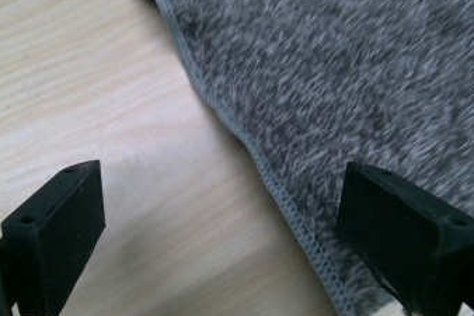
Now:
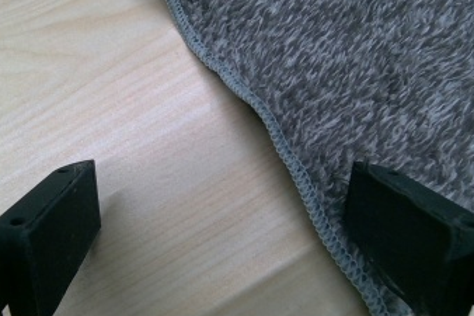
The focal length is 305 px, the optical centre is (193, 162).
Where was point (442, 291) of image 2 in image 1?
on the gripper
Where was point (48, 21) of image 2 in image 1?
[120, 126]
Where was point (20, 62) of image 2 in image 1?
hidden
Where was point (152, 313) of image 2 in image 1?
out of view
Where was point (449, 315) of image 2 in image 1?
on the gripper
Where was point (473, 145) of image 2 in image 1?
out of view
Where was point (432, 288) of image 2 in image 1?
on the gripper
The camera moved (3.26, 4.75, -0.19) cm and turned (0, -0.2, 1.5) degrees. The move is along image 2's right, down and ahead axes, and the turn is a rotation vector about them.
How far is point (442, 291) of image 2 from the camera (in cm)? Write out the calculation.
In image 1: it moves with the camera, so can't triangulate
Depth by eye ≈ 6.3 cm
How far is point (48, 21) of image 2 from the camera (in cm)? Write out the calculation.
In image 1: (120, 126)
Lens distortion: small
With the camera's turn undone = (120, 126) rotated by (0, 0.2, -1.5) degrees = (120, 128)
Parallax in y = 128 - 21 = 107 px
Pixels from centre = 128 - 162 = -34 px
Depth = (focal length * move down - pixels from centre * move ahead) / parallax = (305 * 4.75 - (-34) * (-0.19)) / 107 = (1448.75 - 6.46) / 107 = 1442.29 / 107 = 13.5 cm
